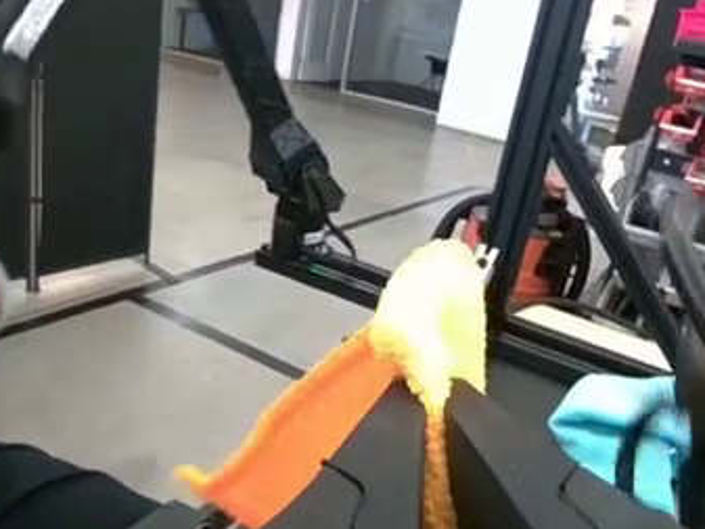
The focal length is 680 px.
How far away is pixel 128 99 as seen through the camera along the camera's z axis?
2453 millimetres

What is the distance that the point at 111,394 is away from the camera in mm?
1955

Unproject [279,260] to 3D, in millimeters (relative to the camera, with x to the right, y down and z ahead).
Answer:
(-83, -4, 773)

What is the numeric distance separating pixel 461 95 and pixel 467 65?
21.1 centimetres

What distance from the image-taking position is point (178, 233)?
10.528ft

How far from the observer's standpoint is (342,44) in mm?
5480

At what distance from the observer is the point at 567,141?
582 mm

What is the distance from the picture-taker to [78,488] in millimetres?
643

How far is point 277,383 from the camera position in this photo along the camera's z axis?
2144 millimetres

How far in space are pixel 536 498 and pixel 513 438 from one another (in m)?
0.016

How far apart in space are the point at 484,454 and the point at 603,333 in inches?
27.08

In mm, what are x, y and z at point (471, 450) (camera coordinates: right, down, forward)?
(14, 22, 80)

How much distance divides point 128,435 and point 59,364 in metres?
0.425

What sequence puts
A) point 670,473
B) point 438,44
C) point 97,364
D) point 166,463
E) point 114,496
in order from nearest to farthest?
1. point 670,473
2. point 114,496
3. point 166,463
4. point 97,364
5. point 438,44

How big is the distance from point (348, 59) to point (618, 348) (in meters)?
5.153

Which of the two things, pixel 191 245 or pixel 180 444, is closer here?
pixel 180 444

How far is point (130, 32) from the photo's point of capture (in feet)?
7.722

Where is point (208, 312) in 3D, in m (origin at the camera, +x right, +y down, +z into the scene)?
(-0.536, 0.181, 2.534)

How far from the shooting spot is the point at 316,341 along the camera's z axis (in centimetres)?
244.0

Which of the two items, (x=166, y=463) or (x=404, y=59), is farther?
(x=404, y=59)

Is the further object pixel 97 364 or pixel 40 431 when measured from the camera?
pixel 97 364

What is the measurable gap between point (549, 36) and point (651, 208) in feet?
5.512

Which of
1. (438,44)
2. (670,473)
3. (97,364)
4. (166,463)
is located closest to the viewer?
(670,473)
